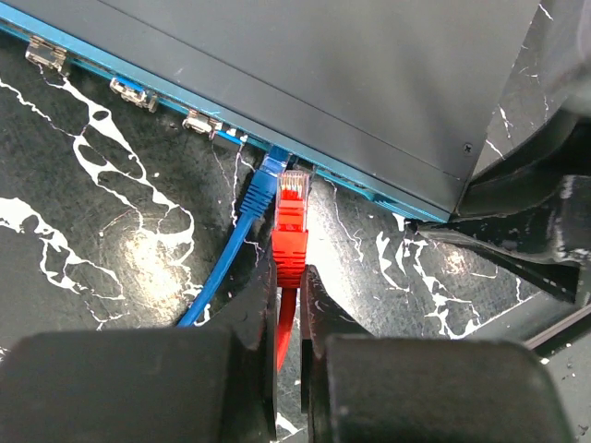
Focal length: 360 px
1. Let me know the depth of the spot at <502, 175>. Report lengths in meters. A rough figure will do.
0.15 meters.
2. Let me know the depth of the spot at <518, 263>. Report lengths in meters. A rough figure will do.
0.16 meters.
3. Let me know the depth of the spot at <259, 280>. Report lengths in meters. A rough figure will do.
0.12 meters.
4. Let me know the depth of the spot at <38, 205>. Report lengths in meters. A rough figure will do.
0.17 meters.
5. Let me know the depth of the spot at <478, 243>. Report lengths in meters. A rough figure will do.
0.15 meters.
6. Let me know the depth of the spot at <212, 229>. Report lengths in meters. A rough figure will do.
0.19 meters.
